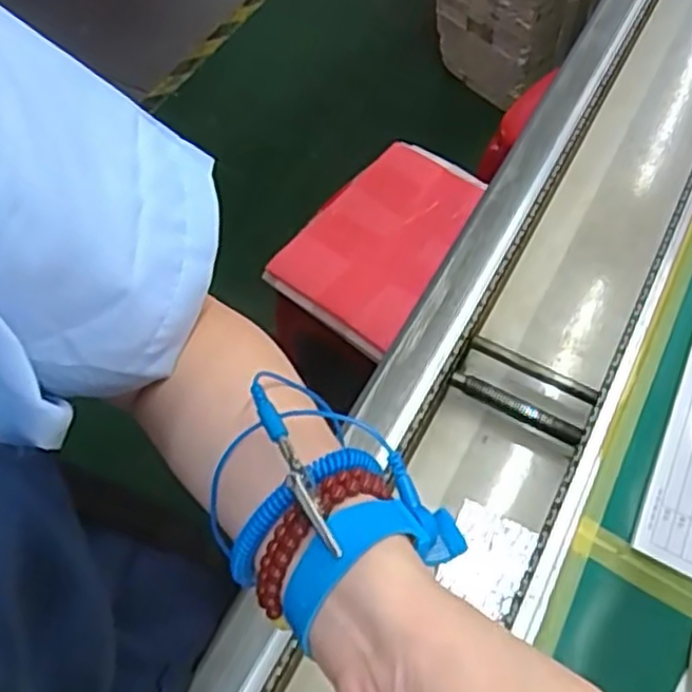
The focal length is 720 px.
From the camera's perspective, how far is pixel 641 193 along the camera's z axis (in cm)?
81.1

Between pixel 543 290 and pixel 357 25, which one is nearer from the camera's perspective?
pixel 543 290

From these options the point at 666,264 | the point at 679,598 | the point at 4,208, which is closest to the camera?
the point at 4,208

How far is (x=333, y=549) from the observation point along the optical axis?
0.860ft

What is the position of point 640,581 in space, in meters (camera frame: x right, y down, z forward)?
(0.217, 0.168, 0.531)

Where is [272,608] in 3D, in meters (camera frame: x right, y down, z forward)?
(-0.024, 0.093, 0.284)

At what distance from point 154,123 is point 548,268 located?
0.550m

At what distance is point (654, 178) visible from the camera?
2.681 feet

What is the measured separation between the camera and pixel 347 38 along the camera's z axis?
2.096 meters

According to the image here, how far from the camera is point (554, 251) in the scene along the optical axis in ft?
2.613

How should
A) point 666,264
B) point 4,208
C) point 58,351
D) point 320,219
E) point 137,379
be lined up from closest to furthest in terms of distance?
point 4,208 → point 58,351 → point 137,379 → point 666,264 → point 320,219

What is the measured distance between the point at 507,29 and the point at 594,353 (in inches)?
40.37

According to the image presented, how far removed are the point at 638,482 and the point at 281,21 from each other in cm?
199.0

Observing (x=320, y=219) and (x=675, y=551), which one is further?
(x=320, y=219)

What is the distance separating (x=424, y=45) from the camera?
197.9 cm

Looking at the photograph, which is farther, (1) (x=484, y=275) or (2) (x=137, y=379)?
(1) (x=484, y=275)

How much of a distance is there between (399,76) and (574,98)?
54.80 inches

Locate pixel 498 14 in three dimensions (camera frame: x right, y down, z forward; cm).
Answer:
(33.2, -72.0, 145.9)

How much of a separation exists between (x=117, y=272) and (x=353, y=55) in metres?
1.985

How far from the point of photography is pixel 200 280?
0.355 metres

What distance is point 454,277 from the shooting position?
652mm

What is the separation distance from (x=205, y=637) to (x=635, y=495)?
1.066 feet

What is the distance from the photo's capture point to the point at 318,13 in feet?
6.961
